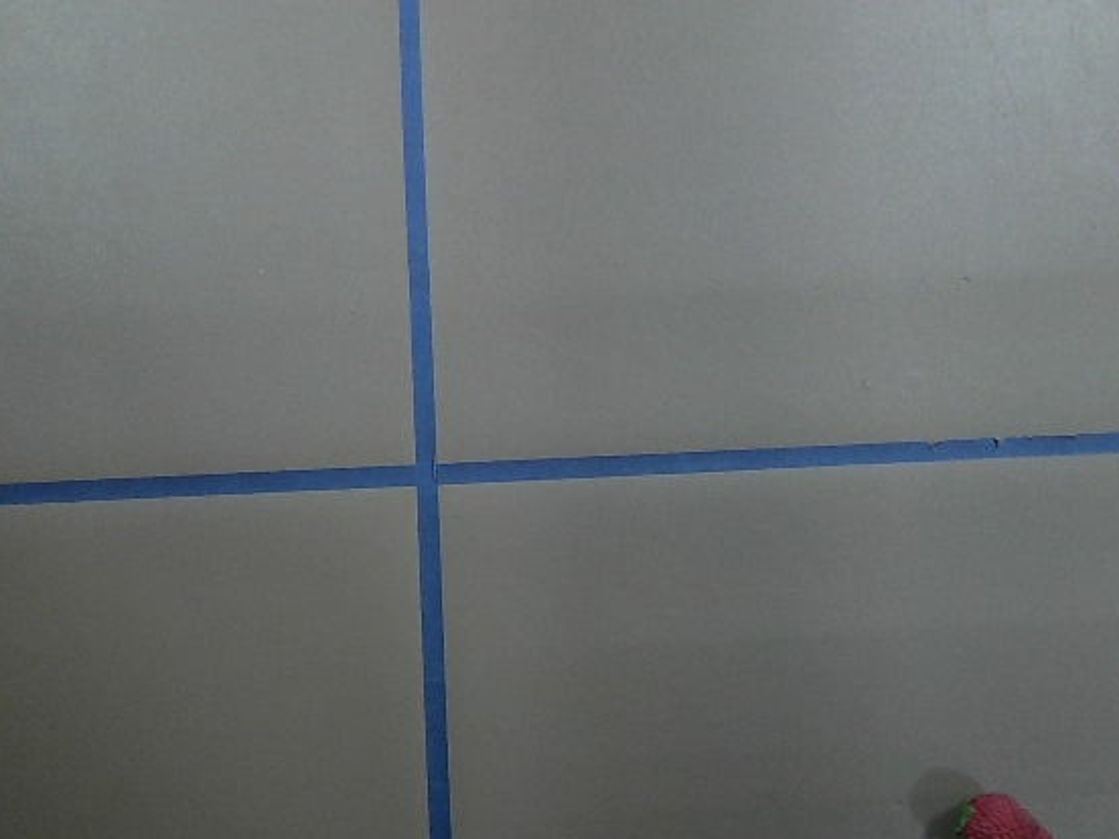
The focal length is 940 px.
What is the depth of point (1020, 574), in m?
0.43
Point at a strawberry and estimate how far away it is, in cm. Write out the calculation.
Pixel: (1000, 831)
Edges: (957, 830), (1049, 830)
Apparent size = 1049 - 957 = 92 px
Physical size: about 3.7 cm
Depth = focal length * physical size / apparent size = 940 * 3.7 / 92 = 37.8 cm
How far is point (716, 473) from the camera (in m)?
0.44
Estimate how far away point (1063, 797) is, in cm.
42.6
